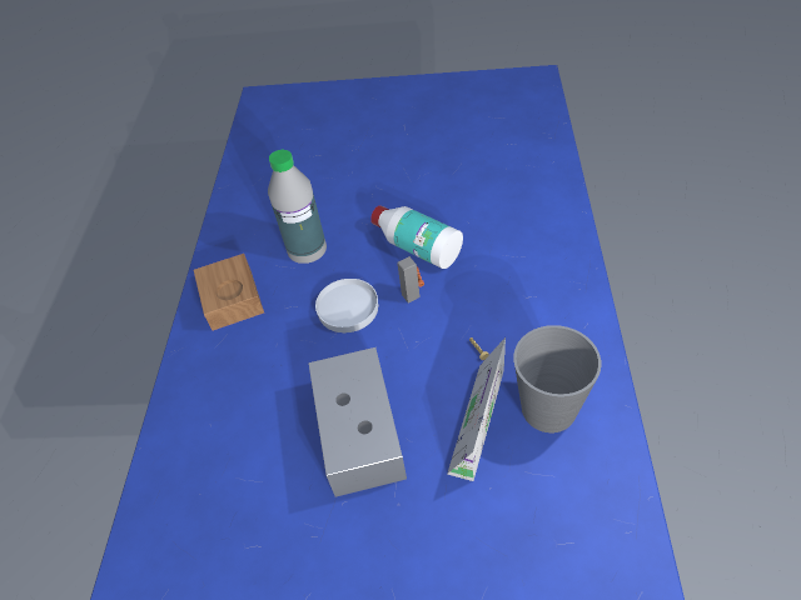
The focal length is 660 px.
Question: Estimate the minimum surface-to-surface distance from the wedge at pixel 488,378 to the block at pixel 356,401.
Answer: 0.05m

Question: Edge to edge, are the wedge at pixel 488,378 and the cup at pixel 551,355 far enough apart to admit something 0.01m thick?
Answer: Yes

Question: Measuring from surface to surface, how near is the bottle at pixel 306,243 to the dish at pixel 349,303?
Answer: 0.07m

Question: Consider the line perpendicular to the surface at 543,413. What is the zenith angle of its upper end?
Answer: 82 deg

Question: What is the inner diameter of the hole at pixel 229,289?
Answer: 0.04m

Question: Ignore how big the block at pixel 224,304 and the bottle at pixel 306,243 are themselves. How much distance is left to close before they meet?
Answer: 0.06m

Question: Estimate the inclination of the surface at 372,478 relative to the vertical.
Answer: 0 deg

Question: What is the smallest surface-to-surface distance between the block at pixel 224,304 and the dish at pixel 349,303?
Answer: 0.08m

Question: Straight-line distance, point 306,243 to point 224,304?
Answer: 0.14m

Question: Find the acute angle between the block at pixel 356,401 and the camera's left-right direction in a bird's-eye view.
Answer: 77 deg

